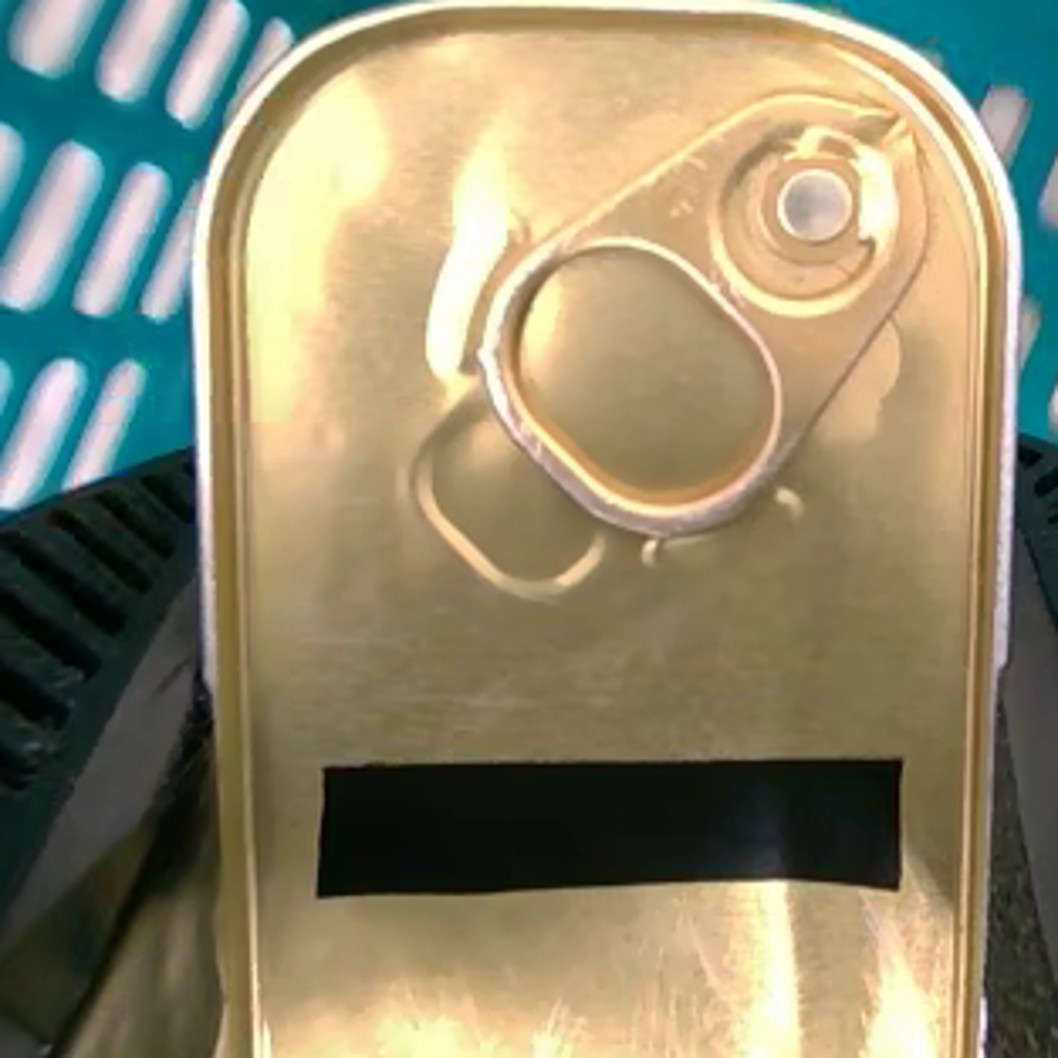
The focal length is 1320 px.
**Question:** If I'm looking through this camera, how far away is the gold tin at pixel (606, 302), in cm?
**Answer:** Its depth is about 9.3cm.

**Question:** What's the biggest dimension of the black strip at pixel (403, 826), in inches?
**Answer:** 1.6in, roughly.

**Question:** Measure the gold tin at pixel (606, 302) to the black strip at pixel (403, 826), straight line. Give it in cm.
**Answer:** Looks like 4.0cm.

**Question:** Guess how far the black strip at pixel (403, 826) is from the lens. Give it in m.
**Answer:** Its depth is about 0.093m.

